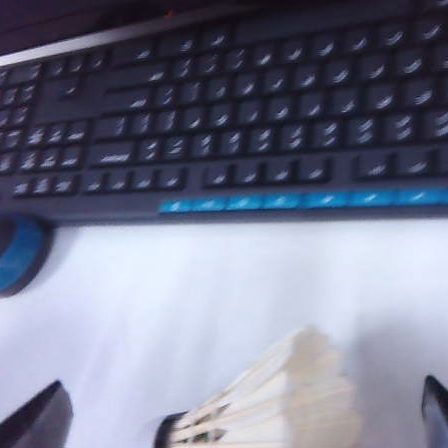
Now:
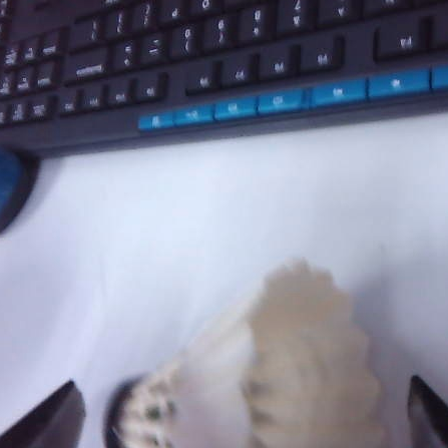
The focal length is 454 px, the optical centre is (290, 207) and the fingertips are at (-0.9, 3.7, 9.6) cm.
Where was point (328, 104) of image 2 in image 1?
[319, 207]
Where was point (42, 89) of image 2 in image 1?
[67, 169]
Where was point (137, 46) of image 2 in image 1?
[161, 144]
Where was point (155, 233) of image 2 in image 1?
[172, 297]
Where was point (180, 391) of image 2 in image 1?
[225, 419]
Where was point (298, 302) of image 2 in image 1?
[315, 355]
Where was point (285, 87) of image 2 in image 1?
[285, 191]
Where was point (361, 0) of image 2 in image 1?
[343, 135]
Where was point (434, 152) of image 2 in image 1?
[398, 248]
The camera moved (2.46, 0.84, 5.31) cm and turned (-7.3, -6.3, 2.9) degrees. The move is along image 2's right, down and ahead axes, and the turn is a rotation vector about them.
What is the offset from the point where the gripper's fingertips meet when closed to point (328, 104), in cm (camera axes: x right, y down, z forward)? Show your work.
In image 1: (319, 207)
Lens distortion: small
With the camera's turn undone = (319, 207) rotated by (7.3, 6.3, -2.9) degrees = (369, 146)
Parallax in y = 146 - 104 = 42 px
Pixels from centre = 146 - 207 = -61 px
Depth = (focal length * move down - pixels from centre * move ahead) / parallax = (454 * 0.84 - (-61) * 5.31) / 42 = (381.36 - (-323.91)) / 42 = 705.27 / 42 = 16.8 cm
Right of the camera = (x - centre x) * depth / focal length = (328 - 290) * 16.8 / 454 = 1.4 cm
Down from the camera = (y - centre y) * depth / focal length = (104 - 207) * 16.8 / 454 = -3.8 cm
From the fingertips = (right, down, depth) - fingertips = (1.4, -3.8, 16.8) - (-0.9, 3.7, 9.6) = (2.3, -7.5, 7.2) cm
Between the fingers? no
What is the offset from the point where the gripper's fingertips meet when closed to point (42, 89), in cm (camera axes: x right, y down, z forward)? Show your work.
In image 1: (67, 169)
Lens distortion: small
With the camera's turn undone = (67, 169) rotated by (7.3, 6.3, -2.9) degrees = (120, 123)
Parallax in x = 120 - 42 = 78 px
Pixels from centre = 120 - 290 = -170 px
Depth = (focal length * move right - pixels from centre * move ahead) / parallax = (454 * 2.46 - (-170) * 5.31) / 78 = (1116.84 - (-902.7)) / 78 = 2019.54 / 78 = 25.9 cm
Right of the camera ~ -14.0 cm
Down from the camera ~ -6.6 cm
From the fingertips = (right, down, depth) - fingertips = (-14.0, -6.6, 25.9) - (-0.9, 3.7, 9.6) = (-13.1, -10.3, 16.3) cm
Between the fingers? no
